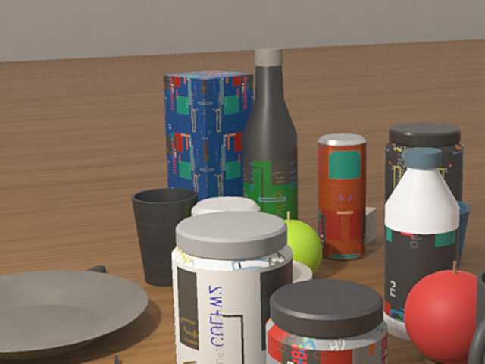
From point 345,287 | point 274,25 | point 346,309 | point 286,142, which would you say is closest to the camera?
point 346,309

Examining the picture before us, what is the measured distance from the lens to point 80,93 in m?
2.560

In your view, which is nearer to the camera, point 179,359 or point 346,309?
point 346,309

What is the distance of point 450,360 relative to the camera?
702 mm

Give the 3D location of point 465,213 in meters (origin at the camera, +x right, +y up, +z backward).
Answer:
(0.213, -0.030, -0.862)

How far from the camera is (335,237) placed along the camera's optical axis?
98.3cm

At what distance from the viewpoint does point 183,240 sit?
0.603 meters

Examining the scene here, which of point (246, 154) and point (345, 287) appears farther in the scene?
point (246, 154)

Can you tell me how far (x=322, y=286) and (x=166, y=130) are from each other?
18.59 inches

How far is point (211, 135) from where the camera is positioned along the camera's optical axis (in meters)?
0.976

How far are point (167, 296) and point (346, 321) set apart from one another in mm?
382

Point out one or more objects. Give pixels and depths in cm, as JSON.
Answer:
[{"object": "can", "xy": [342, 196], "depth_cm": 97.1}, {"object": "bottle", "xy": [270, 142], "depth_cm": 95.4}]

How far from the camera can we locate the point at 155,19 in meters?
3.854

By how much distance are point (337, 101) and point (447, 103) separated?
0.892 feet

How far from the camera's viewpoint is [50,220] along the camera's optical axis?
1192 mm

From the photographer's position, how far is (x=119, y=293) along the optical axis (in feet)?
2.803

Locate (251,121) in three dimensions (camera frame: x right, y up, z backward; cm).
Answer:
(0.9, 6.4, -96.7)

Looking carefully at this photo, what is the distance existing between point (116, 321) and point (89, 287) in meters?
0.092
